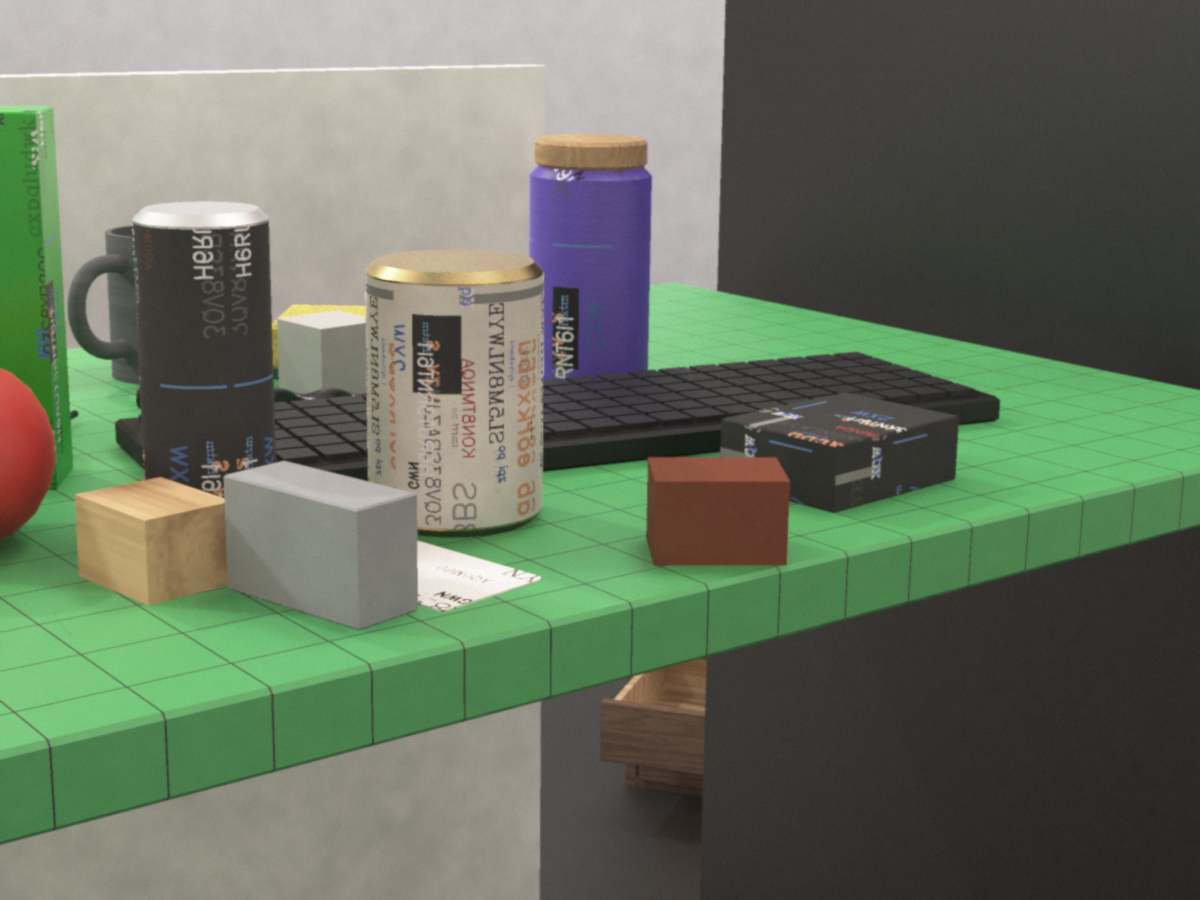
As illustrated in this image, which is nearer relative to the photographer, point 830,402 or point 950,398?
point 830,402

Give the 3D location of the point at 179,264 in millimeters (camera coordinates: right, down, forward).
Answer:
(-162, -71, 729)

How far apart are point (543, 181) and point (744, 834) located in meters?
0.71

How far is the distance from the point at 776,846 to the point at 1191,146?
672 millimetres

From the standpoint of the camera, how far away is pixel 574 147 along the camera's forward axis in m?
1.02

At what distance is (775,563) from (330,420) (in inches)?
10.29

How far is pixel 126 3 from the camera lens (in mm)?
3979

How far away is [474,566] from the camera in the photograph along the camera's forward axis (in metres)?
0.74

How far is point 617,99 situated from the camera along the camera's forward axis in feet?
12.12

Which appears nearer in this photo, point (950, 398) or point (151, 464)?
point (151, 464)

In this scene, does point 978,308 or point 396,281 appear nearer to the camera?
point 396,281

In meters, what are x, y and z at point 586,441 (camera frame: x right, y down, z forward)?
(-0.006, -0.004, 0.892)

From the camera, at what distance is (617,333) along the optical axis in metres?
1.04

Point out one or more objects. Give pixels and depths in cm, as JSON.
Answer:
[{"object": "block", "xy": [322, 352], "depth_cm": 101.5}, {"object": "can", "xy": [457, 386], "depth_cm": 76.1}]

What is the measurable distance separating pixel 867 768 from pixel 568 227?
581 millimetres

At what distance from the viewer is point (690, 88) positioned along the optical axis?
11.950 feet

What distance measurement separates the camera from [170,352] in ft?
2.42

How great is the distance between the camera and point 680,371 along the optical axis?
103.3 cm
